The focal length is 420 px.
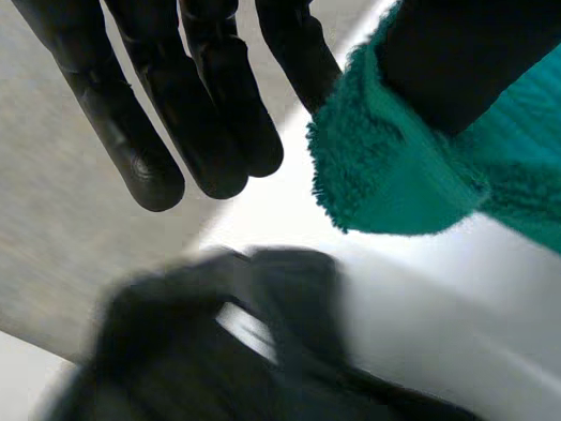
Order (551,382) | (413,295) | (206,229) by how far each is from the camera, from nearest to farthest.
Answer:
(551,382), (413,295), (206,229)

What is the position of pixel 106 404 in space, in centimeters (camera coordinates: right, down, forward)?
(-8.6, 9.6, 20.7)

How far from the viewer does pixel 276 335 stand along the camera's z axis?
0.206 metres

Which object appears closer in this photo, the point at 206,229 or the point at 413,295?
the point at 413,295

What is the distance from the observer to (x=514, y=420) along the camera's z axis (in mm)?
205

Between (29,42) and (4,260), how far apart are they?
0.279 metres

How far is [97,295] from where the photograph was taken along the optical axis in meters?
0.597

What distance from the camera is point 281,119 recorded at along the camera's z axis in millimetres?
649

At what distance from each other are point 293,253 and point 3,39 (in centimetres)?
43.2

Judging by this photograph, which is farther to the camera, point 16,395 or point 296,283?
point 16,395

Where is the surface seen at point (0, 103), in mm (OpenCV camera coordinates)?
(-340, -130, 494)

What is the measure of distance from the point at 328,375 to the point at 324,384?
0.013 metres

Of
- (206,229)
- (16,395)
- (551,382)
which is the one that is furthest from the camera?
(206,229)

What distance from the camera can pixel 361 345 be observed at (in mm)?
289

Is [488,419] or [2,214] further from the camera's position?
[2,214]

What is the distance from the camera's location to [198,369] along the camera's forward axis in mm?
250

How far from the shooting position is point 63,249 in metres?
0.564

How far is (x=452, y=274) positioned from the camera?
27.4 cm

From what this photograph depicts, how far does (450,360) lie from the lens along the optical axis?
24.3cm

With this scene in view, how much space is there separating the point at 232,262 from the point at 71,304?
44.9 centimetres

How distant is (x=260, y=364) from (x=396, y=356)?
86 mm

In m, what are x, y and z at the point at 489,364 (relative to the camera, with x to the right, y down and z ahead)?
(0.111, 0.082, 0.227)

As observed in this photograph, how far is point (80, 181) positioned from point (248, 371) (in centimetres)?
41.5
